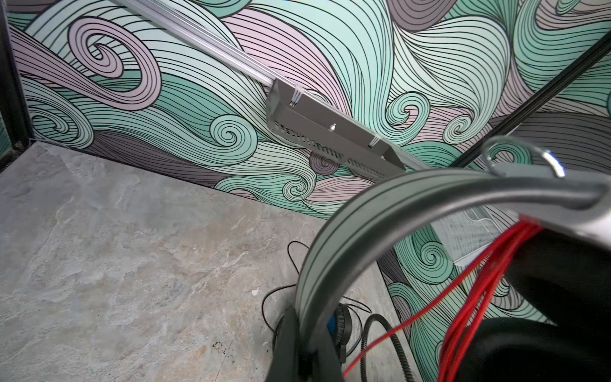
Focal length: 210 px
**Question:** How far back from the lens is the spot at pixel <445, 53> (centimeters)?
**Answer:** Approx. 54.1 centimeters.

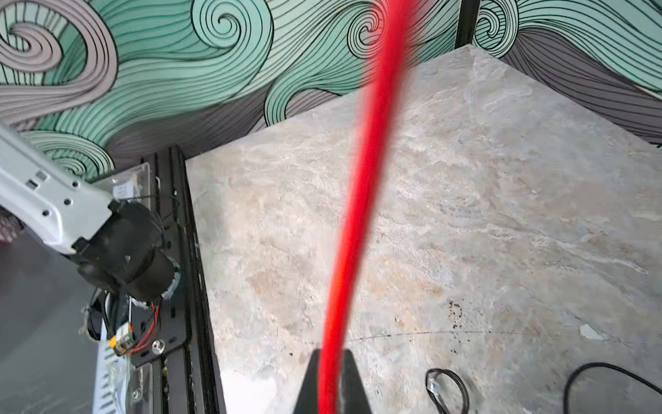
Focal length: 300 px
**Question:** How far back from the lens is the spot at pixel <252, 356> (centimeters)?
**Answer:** Approx. 37.9 centimeters.

